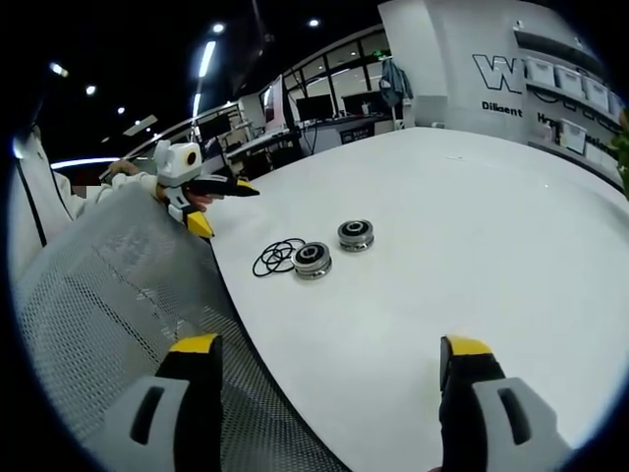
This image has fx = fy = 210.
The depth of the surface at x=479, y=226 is 21.5 cm.
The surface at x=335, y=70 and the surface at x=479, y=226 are 445.1 cm apart.
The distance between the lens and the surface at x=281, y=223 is 33.0 cm.
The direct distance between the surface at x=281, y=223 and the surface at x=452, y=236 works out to 25.1 cm.
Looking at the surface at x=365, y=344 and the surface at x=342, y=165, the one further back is the surface at x=342, y=165.
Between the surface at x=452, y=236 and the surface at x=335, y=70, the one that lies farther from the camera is the surface at x=335, y=70.
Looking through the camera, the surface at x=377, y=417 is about 9.4 cm away.
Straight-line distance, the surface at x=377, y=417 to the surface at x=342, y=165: 53.6 cm.
